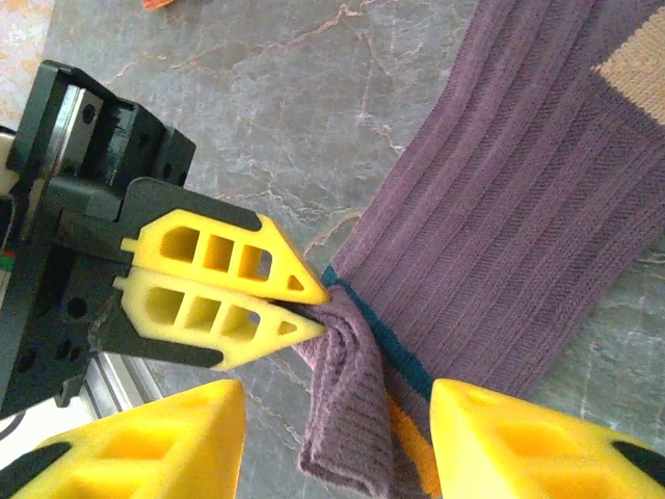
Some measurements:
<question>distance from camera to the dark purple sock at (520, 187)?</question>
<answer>The dark purple sock at (520, 187) sits about 131 millimetres away.</answer>
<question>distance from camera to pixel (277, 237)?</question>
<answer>Pixel (277, 237) sits about 130 millimetres away.</answer>
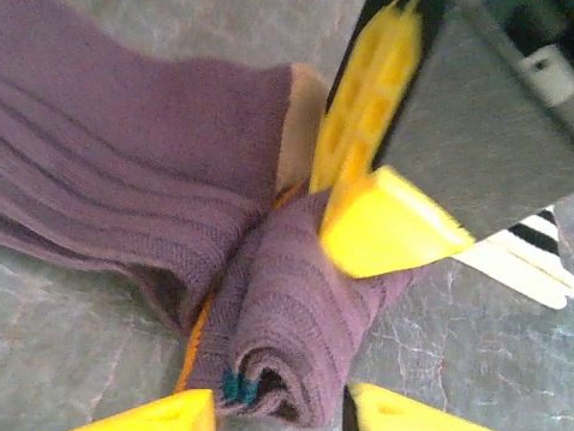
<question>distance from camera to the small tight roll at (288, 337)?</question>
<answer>The small tight roll at (288, 337) sits about 107 millimetres away.</answer>
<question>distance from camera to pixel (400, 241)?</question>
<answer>Pixel (400, 241) sits about 119 millimetres away.</answer>
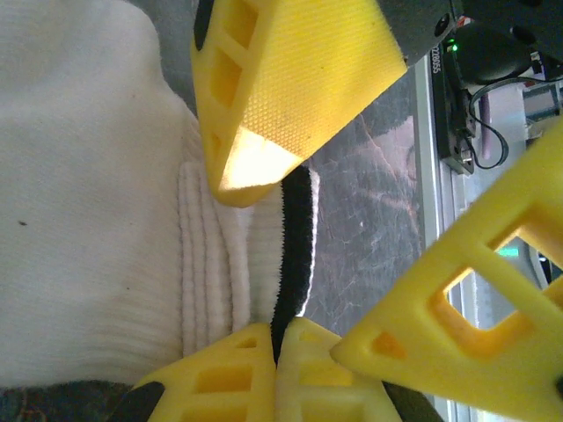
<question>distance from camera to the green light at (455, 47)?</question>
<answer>The green light at (455, 47) sits about 298 millimetres away.</answer>
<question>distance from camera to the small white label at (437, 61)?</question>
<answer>The small white label at (437, 61) sits about 300 millimetres away.</answer>
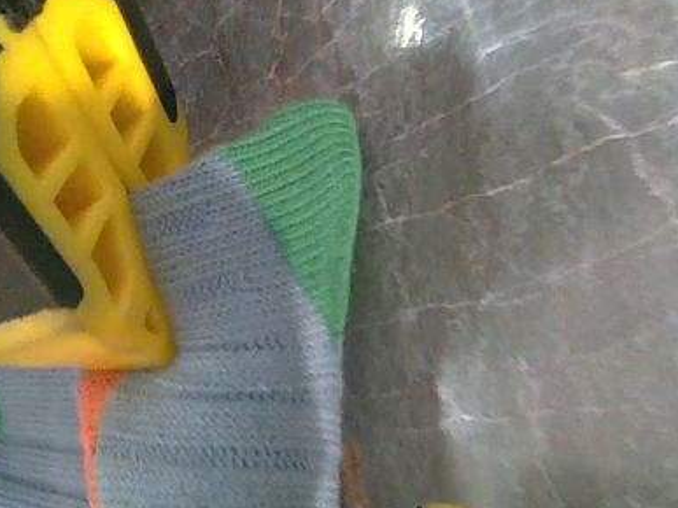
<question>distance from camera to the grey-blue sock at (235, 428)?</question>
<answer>The grey-blue sock at (235, 428) sits about 111 millimetres away.</answer>
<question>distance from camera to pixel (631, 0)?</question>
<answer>Pixel (631, 0) sits about 120 millimetres away.</answer>
